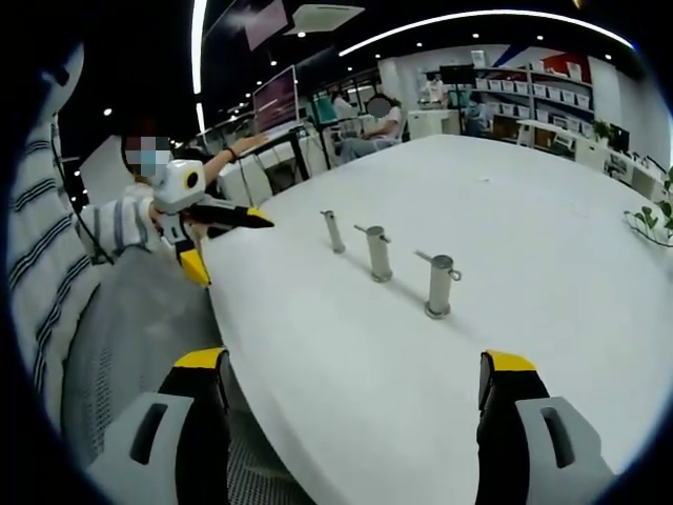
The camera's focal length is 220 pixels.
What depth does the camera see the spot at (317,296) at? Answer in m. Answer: 0.265 metres or so.
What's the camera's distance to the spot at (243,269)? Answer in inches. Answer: 13.7 inches, roughly.
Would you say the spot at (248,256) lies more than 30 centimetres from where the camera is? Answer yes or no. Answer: Yes
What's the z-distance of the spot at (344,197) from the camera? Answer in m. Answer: About 0.492 metres from the camera.
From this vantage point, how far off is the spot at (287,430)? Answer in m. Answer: It's 0.139 metres away.
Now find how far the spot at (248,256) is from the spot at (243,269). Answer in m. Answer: Estimated: 0.039 metres.
